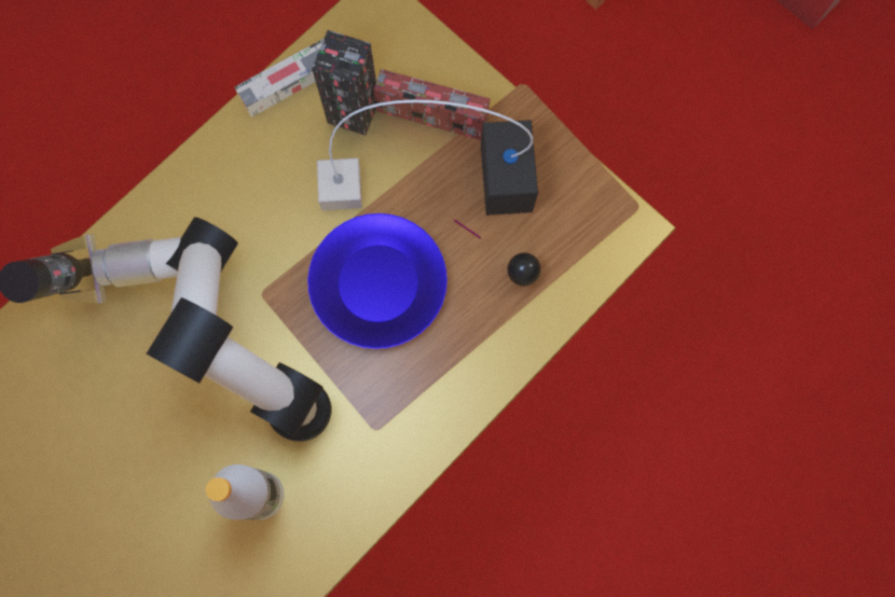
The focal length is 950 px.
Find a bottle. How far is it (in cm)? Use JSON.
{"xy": [245, 492], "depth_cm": 130.0}
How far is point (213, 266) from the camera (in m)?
1.37
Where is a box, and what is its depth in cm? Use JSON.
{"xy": [431, 112], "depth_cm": 160.3}
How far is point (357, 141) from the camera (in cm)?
165.8
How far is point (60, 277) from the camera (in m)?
1.42
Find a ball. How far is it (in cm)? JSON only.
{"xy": [524, 269], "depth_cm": 154.6}
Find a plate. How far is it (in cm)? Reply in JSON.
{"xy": [377, 281], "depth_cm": 159.4}
